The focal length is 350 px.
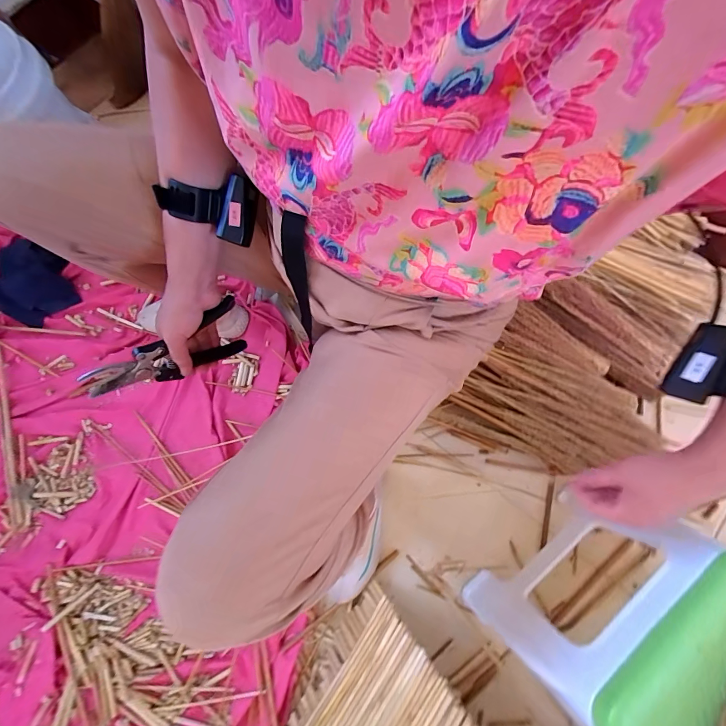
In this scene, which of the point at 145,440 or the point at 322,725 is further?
the point at 145,440

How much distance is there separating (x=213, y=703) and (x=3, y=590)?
45.5cm

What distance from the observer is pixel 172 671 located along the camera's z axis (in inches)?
24.18

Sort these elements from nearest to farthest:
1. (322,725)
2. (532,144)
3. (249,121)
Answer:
(532,144) < (249,121) < (322,725)

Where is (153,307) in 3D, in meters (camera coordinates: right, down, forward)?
(-0.469, -0.123, 0.783)

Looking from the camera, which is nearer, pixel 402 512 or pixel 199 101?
pixel 199 101

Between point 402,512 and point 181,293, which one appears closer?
point 181,293

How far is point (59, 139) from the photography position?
0.543 metres

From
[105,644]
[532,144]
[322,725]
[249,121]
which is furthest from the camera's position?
[105,644]

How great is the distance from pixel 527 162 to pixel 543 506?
67.2 cm

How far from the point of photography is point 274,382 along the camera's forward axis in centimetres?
73.7

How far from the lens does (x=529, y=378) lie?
0.689 metres

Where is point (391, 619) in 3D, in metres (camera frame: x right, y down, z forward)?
(0.045, 0.403, 0.550)

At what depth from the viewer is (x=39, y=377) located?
0.746 meters

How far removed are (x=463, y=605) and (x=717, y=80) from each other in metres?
0.737

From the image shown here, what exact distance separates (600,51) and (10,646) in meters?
1.080

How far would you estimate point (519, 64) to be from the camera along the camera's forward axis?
0.147m

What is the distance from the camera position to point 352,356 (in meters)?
0.361

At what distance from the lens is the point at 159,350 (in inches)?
16.97

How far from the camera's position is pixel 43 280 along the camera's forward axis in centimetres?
73.6

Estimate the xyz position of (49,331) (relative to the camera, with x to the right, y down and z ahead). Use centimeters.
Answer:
(-69.8, -7.0, 78.0)

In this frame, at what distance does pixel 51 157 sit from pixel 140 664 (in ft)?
2.718

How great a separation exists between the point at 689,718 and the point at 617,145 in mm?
482
